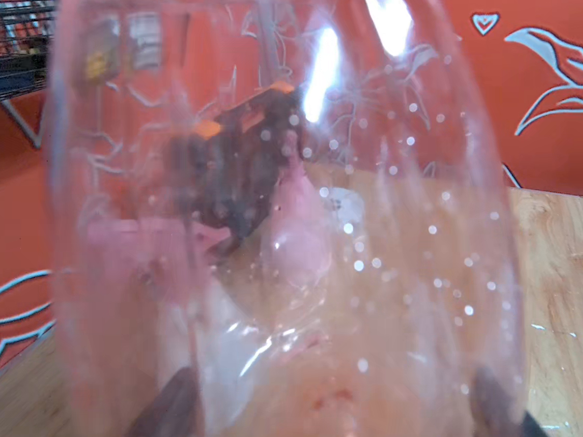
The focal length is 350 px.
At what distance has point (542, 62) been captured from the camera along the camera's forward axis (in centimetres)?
52.3

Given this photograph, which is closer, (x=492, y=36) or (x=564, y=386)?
(x=564, y=386)

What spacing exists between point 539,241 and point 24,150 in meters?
0.66

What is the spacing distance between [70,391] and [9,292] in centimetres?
15.3

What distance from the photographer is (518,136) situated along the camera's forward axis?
60.3 centimetres

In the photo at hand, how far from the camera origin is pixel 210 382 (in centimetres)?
15.5

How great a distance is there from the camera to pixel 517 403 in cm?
29.8

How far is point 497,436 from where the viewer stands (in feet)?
0.26

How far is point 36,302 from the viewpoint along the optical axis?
1.589ft

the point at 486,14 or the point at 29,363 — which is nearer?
the point at 29,363

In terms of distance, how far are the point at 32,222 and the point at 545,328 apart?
60.0cm

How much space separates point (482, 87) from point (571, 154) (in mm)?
201

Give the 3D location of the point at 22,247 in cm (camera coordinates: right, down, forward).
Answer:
(-30.7, 2.9, 46.1)

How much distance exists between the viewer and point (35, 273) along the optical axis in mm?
479

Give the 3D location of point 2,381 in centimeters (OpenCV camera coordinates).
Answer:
(-28.9, 15.4, 41.9)

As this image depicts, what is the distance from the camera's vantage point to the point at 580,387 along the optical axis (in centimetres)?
29.9

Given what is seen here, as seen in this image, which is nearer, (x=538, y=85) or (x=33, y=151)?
(x=33, y=151)
